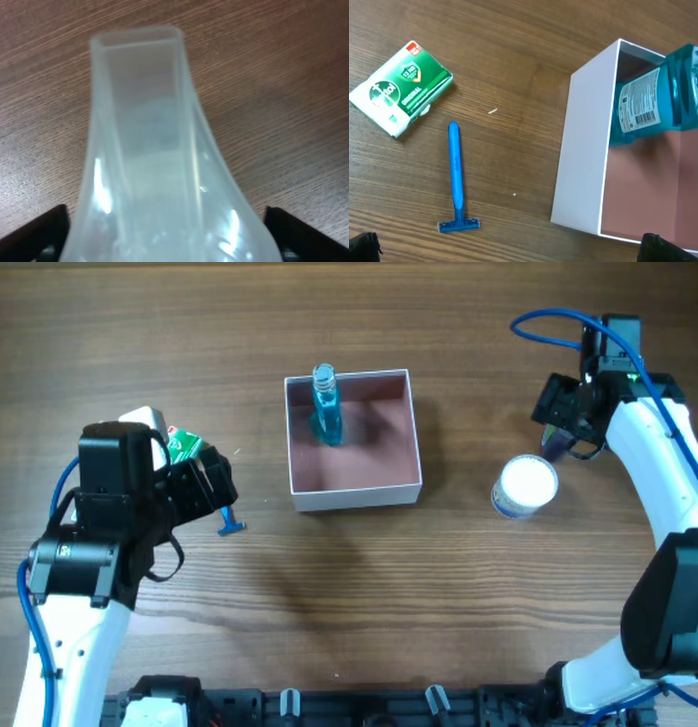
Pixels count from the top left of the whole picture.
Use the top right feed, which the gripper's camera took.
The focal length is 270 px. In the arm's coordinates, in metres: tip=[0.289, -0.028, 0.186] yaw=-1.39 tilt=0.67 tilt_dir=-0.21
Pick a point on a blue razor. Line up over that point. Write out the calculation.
Blue razor: pixel (458, 180)
Spot straight below the gripper: (454, 212)
Gap right in the picture ≈ 0.002 m
Gap up in the picture ≈ 0.031 m
Picture right, in the arm's axes = (cos(yaw), sin(yaw)) = (cos(-1.39), sin(-1.39)) = (0.180, -0.984)
Picture up, in the arm's axes = (-sin(yaw), cos(yaw)) = (0.984, 0.180)
Move = gap right × picture right + gap up × picture up = 0.002 × (0.180, -0.984) + 0.031 × (0.984, 0.180) = (0.031, 0.004) m
Goal = tip + move = (0.289, -0.028) + (0.031, 0.004) = (0.320, -0.024) m
Length of the move = √(0.031² + 0.004²) = 0.031 m
Lined up before moving (within 0.02 m)? 0.031 ≥ 0.02, so no
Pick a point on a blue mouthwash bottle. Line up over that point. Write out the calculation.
Blue mouthwash bottle: pixel (659, 95)
Spot straight below the gripper: (454, 212)
Gap right in the picture ≈ 0.182 m
Gap up in the picture ≈ 0.114 m
Picture right, in the arm's axes = (cos(yaw), sin(yaw)) = (cos(-1.39), sin(-1.39)) = (0.180, -0.984)
Picture up, in the arm's axes = (-sin(yaw), cos(yaw)) = (0.984, 0.180)
Move = gap right × picture right + gap up × picture up = 0.182 × (0.180, -0.984) + 0.114 × (0.984, 0.180) = (0.145, -0.159) m
Goal = tip + move = (0.289, -0.028) + (0.145, -0.159) = (0.434, -0.187) m
Length of the move = √(0.145² + (-0.159)²) = 0.215 m
Lined up before moving (within 0.02 m)? 0.215 ≥ 0.02, so no
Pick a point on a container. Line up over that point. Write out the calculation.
Container: pixel (577, 158)
Spot straight below the gripper: (454, 212)
Gap right in the picture ≈ 0.122 m
Gap up in the picture ≈ 0.056 m
Picture right, in the arm's axes = (cos(yaw), sin(yaw)) = (cos(-1.39), sin(-1.39)) = (0.180, -0.984)
Picture up, in the arm's axes = (-sin(yaw), cos(yaw)) = (0.984, 0.180)
Move = gap right × picture right + gap up × picture up = 0.122 × (0.180, -0.984) + 0.056 × (0.984, 0.180) = (0.077, -0.110) m
Goal = tip + move = (0.289, -0.028) + (0.077, -0.110) = (0.366, -0.138) m
Length of the move = √(0.077² + (-0.110)²) = 0.134 m
Lined up before moving (within 0.02 m)? 0.134 ≥ 0.02, so no
